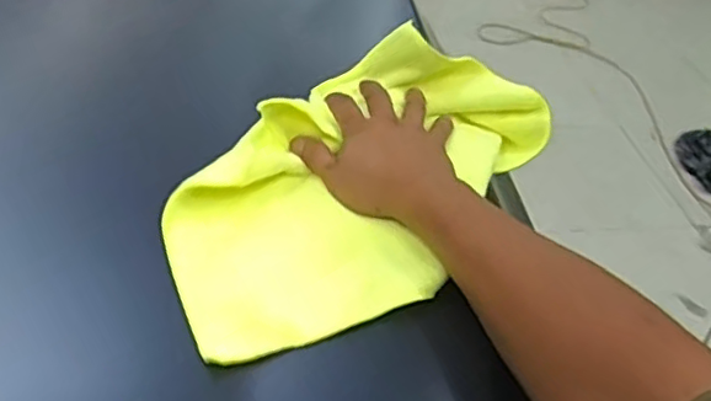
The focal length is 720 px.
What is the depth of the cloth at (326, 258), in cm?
56.9
